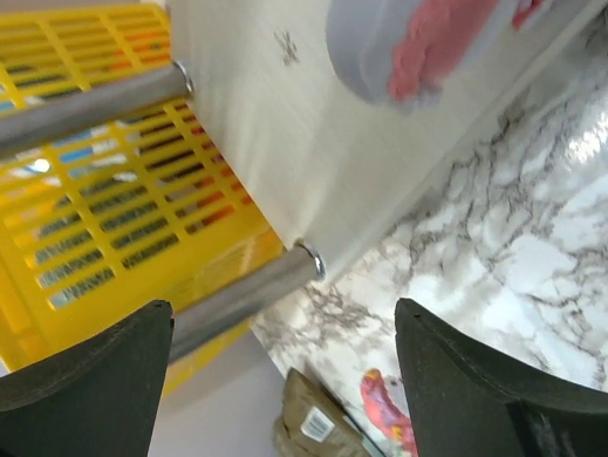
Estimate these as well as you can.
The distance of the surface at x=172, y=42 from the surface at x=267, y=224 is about 14.4 cm.
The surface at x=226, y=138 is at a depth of 31.7 cm.
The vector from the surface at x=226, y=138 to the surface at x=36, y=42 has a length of 19.4 cm.
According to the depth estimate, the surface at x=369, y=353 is 43.4 cm from the camera.
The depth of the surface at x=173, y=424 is 67.4 cm.
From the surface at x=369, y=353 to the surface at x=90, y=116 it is 30.9 cm.
